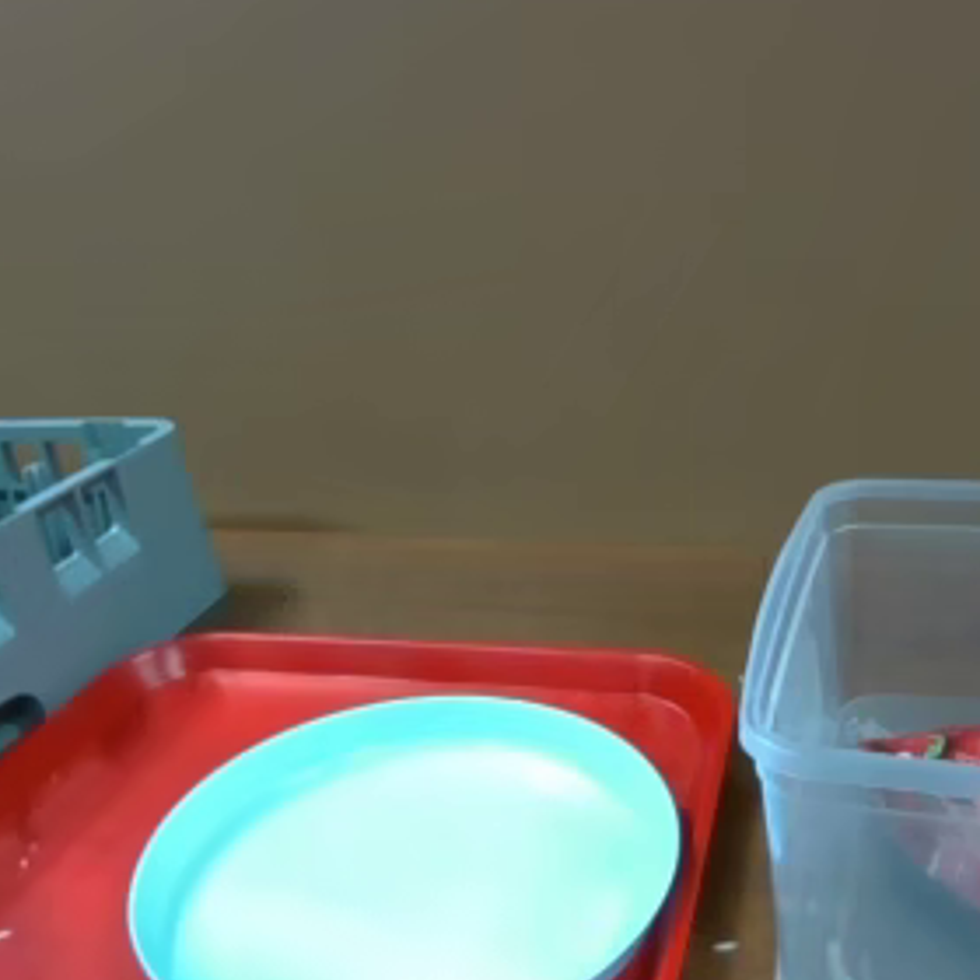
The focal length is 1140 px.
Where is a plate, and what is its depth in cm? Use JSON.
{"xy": [400, 880], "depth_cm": 39.5}
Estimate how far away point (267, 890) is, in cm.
39.7
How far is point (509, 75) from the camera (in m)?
0.56
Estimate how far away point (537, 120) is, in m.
0.56
